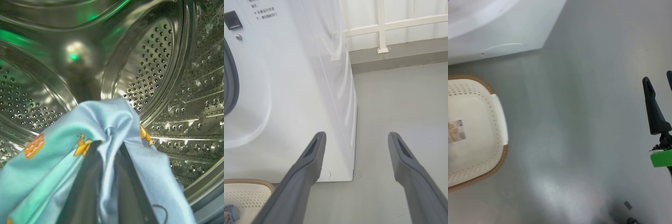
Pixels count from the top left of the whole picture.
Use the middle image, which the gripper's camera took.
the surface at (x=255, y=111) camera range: 315 mm
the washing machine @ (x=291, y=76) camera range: 233 mm
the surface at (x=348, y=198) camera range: 407 mm
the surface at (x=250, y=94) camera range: 293 mm
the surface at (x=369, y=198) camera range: 391 mm
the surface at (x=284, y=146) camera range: 352 mm
